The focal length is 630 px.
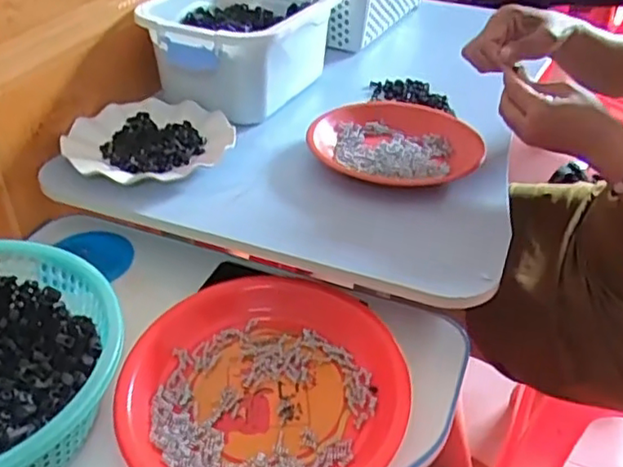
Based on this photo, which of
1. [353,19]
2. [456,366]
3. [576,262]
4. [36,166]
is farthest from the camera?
[353,19]

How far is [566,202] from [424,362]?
52.6 cm

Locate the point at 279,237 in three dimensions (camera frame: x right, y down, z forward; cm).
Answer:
(-3.0, 0.3, 59.5)

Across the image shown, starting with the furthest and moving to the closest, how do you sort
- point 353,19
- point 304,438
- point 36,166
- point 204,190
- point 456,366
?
point 353,19
point 36,166
point 204,190
point 456,366
point 304,438

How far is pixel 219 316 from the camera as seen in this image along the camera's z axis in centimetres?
57.8

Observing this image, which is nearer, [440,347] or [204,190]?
[440,347]

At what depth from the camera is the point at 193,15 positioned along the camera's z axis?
3.008ft

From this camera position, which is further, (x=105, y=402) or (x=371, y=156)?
(x=371, y=156)

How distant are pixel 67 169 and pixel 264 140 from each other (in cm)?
23.1

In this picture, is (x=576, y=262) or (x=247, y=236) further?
(x=576, y=262)

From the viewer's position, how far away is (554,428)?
902 millimetres

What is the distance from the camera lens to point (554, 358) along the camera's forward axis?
0.770 metres

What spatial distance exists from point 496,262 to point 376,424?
18.8 cm

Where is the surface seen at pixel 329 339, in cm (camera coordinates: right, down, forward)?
(1.6, 9.4, 56.3)

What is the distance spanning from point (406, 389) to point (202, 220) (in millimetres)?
252

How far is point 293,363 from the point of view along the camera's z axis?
54.5 cm

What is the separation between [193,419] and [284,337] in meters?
0.108

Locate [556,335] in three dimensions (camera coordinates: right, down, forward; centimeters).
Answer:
(29.4, 12.3, 75.8)

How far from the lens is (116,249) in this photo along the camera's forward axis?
0.717 m

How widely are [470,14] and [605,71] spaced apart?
47.1cm

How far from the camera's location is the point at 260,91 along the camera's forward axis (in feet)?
2.601

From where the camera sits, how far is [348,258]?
1.840ft

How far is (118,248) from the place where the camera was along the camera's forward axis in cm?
71.7
